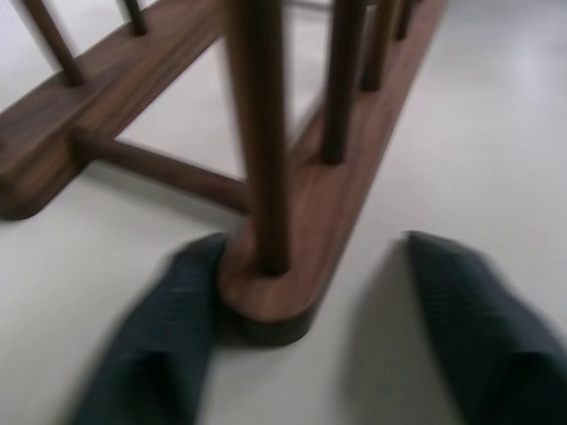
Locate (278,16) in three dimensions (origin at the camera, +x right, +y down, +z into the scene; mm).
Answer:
(-1, -27, 47)

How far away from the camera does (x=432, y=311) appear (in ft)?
0.280

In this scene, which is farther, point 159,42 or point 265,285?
point 159,42

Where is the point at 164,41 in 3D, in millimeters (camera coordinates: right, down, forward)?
(-54, -79, 157)

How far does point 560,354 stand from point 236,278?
0.213 feet

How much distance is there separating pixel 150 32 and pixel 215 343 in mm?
145

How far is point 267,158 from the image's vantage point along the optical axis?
61 millimetres

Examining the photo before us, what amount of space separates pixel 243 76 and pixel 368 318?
0.067 metres

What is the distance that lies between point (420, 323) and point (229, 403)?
1.98 inches

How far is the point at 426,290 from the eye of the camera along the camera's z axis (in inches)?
3.50

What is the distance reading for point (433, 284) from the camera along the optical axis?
0.085m

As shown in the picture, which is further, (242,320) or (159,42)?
(159,42)

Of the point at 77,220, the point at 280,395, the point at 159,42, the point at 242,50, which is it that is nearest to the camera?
the point at 242,50

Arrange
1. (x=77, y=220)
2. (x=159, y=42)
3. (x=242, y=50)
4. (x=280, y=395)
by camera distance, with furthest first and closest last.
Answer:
1. (x=159, y=42)
2. (x=77, y=220)
3. (x=280, y=395)
4. (x=242, y=50)

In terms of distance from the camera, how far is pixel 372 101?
12.8 cm

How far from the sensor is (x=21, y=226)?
11.3 centimetres

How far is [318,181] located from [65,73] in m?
0.110

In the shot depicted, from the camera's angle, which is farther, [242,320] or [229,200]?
[229,200]

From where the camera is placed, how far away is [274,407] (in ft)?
0.254

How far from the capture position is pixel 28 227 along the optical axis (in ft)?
0.369

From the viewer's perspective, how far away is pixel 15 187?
114 millimetres

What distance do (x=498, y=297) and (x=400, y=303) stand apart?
0.093ft

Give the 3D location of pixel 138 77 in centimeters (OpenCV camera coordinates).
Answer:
(-6.1, -5.8, 14.6)
